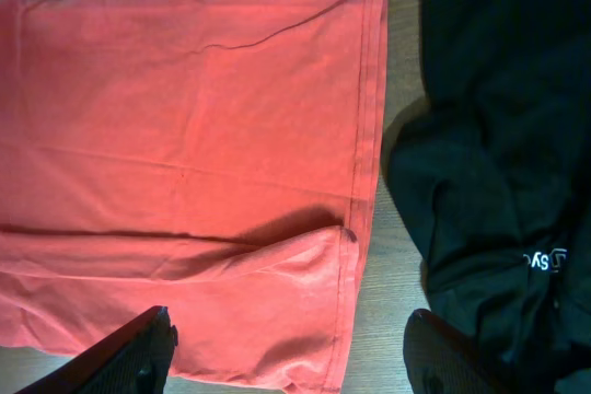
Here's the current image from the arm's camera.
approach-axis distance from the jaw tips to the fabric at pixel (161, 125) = 25 cm
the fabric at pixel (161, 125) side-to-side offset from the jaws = 12 cm to the left
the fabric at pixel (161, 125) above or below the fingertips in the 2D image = above
